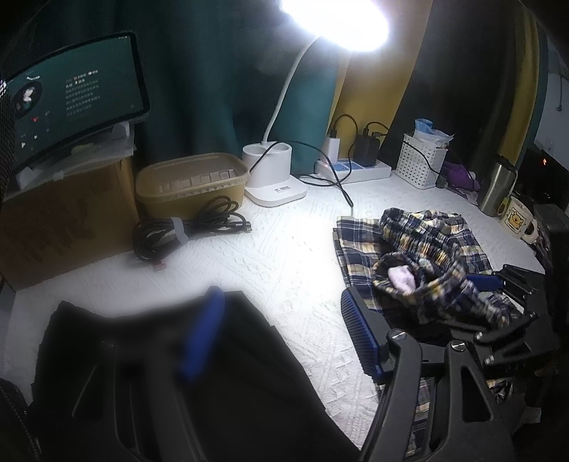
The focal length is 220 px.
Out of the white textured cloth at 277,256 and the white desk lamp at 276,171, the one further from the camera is the white desk lamp.
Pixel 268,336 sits 18 cm from the camera.
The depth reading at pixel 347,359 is 17 cm.
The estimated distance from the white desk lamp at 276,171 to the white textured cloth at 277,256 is 16 cm.
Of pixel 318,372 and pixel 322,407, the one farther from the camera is pixel 318,372.
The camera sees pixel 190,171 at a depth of 28 cm.
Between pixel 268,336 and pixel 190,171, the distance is 24 cm.
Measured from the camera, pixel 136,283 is 20 cm away.
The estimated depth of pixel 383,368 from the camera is 6 cm.
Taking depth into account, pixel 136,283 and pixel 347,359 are 23 cm apart.
